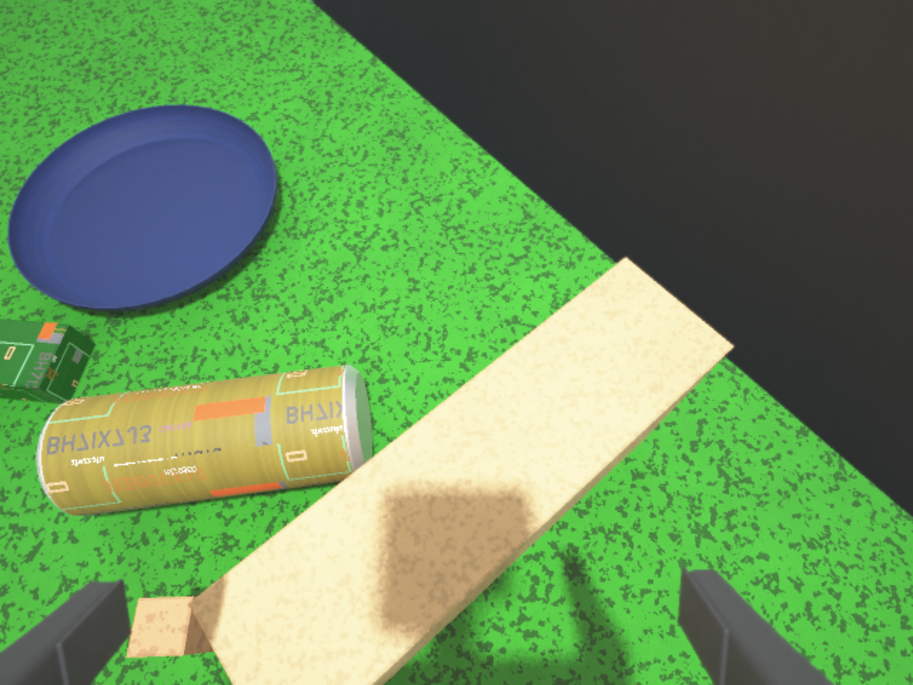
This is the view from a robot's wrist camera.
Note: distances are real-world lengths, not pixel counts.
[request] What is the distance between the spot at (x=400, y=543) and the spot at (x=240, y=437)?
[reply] around 0.108 meters
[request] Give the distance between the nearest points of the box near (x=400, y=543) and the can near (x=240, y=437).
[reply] around 0.023 meters
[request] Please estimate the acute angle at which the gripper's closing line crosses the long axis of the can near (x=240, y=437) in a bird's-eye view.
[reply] around 6°
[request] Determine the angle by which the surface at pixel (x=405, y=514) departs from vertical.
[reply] around 90°
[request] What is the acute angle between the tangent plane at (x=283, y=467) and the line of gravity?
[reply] around 34°
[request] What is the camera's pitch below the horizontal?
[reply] around 63°
